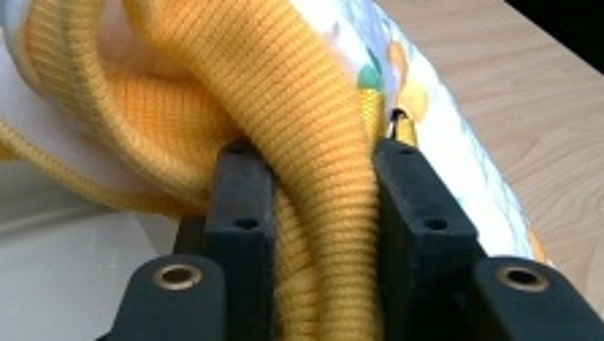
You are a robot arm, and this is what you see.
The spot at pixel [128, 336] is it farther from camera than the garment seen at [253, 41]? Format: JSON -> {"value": false}
